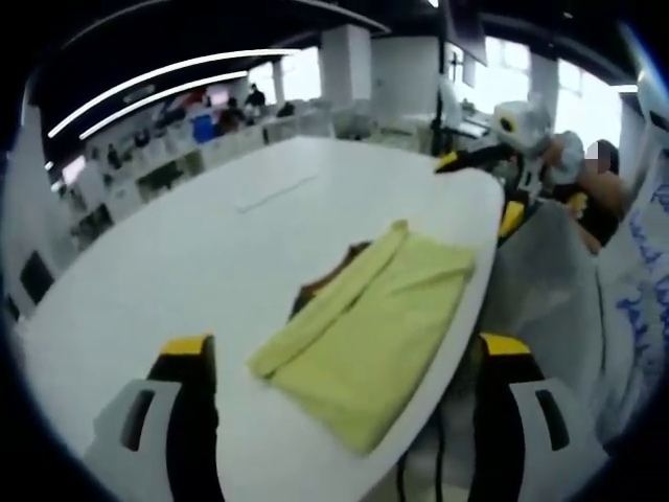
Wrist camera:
Input: distance from camera to the point at (478, 327) (cm)?
Output: The point at (478, 327) sits about 26.7 cm away.
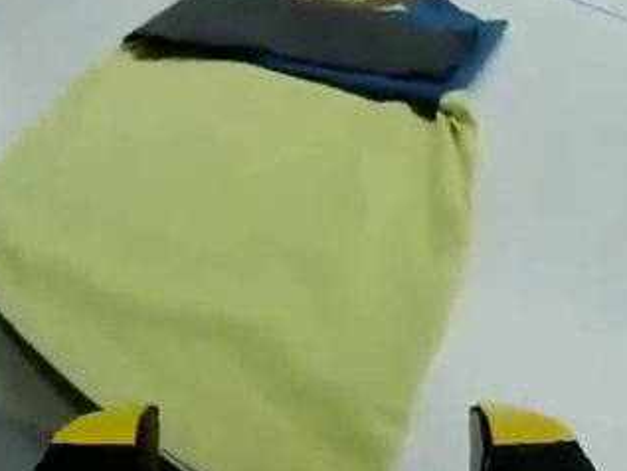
Input: distance from camera to the point at (66, 380) (cm)?
Output: The point at (66, 380) sits about 18.3 cm away.
